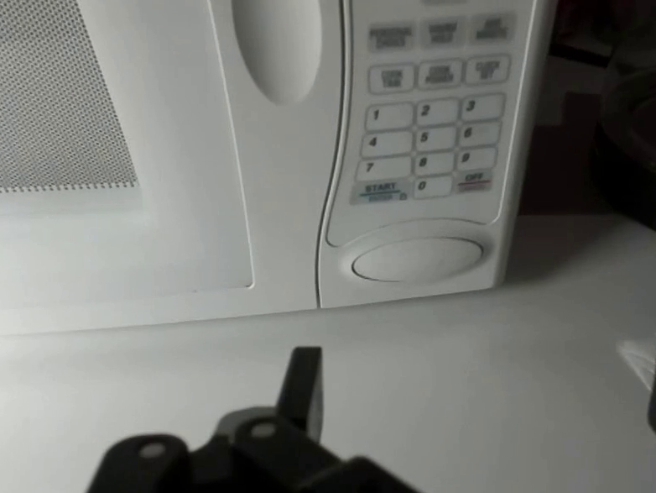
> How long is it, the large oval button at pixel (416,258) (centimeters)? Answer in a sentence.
Measured end to end, the large oval button at pixel (416,258) is approximately 6.5 cm.
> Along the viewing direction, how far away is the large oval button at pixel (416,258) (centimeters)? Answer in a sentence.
The distance from the camera to the large oval button at pixel (416,258) is 30.0 cm.
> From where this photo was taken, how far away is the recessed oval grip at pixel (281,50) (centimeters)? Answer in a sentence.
The distance from the camera to the recessed oval grip at pixel (281,50) is 22.0 cm.
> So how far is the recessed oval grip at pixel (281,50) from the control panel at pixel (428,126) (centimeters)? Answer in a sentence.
The vector from the recessed oval grip at pixel (281,50) to the control panel at pixel (428,126) has a length of 6.6 cm.
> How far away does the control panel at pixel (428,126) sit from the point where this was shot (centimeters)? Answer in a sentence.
The camera sees the control panel at pixel (428,126) at a depth of 25.0 cm.
